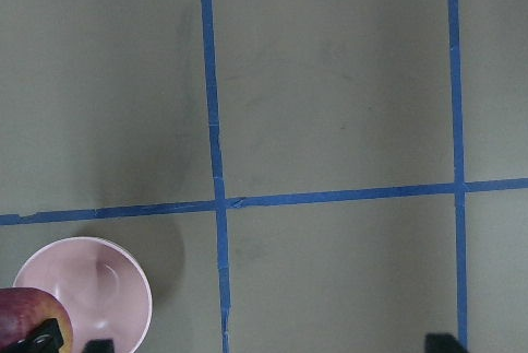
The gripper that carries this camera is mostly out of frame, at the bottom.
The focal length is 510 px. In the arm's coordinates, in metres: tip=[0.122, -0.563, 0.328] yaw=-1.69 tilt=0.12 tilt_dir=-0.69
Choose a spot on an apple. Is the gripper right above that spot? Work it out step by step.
Apple: at (0, 317)
Where the gripper would land: (223, 224)
Gap right in the picture ≈ -0.155 m
Gap up in the picture ≈ -0.041 m
Picture right, in the arm's axes = (cos(yaw), sin(yaw)) = (cos(-1.69), sin(-1.69)) = (-0.119, -0.993)
Picture up, in the arm's axes = (-sin(yaw), cos(yaw)) = (0.993, -0.119)
Move = gap right × picture right + gap up × picture up = -0.155 × (-0.119, -0.993) + (-0.041) × (0.993, -0.119) = (-0.022, 0.159) m
New position = tip + move = (0.122, -0.563) + (-0.022, 0.159) = (0.100, -0.404) m
Distance to move = √((-0.022)² + 0.159²) = 0.161 m
Lined up (within 0.02 m)? 0.161 ≥ 0.02, so no
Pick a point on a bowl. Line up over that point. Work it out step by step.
Bowl: at (99, 283)
Where the gripper would land: (223, 224)
Gap right in the picture ≈ -0.119 m
Gap up in the picture ≈ -0.054 m
Picture right, in the arm's axes = (cos(yaw), sin(yaw)) = (cos(-1.69), sin(-1.69)) = (-0.119, -0.993)
Picture up, in the arm's axes = (-sin(yaw), cos(yaw)) = (0.993, -0.119)
Move = gap right × picture right + gap up × picture up = -0.119 × (-0.119, -0.993) + (-0.054) × (0.993, -0.119) = (-0.039, 0.125) m
New position = tip + move = (0.122, -0.563) + (-0.039, 0.125) = (0.083, -0.438) m
Distance to move = √((-0.039)² + 0.125²) = 0.131 m
Lined up to begin with (within 0.02 m)? 0.131 ≥ 0.02, so no
